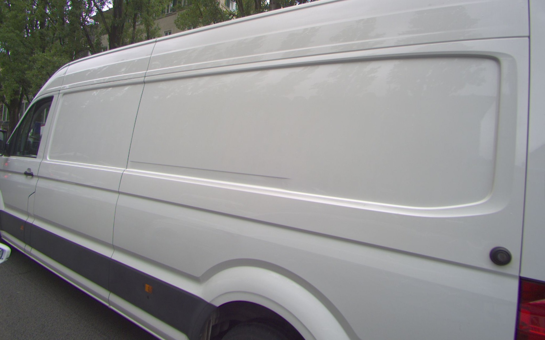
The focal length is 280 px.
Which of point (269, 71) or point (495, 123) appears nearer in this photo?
point (495, 123)

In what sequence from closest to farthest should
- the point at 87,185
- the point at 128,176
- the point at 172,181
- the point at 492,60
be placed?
the point at 492,60 < the point at 172,181 < the point at 128,176 < the point at 87,185

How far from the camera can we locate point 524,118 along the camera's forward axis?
109cm

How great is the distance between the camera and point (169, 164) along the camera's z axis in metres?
2.02

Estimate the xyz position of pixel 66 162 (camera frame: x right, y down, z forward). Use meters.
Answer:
(-2.04, -0.14, 2.76)

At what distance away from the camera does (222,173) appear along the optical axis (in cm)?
154

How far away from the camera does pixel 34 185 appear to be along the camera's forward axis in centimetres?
307

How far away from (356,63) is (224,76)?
2.76 feet

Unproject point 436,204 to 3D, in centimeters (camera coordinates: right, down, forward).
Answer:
(60, 10, 103)

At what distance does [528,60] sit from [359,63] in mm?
644

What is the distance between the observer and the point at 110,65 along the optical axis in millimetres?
2633

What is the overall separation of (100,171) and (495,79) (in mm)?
2734

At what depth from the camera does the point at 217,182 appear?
1.80 metres

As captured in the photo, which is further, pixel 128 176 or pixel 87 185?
pixel 87 185

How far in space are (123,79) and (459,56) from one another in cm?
252

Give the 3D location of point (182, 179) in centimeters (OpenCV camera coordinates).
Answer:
(-58, 1, 178)

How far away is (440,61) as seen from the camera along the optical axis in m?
1.02

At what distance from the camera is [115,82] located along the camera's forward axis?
2537 millimetres

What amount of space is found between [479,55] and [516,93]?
0.86 feet

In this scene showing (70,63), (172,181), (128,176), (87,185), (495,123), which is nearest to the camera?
(495,123)

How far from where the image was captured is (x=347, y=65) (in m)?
1.15

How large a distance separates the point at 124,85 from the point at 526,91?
2702 millimetres

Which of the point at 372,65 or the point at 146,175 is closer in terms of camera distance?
the point at 372,65
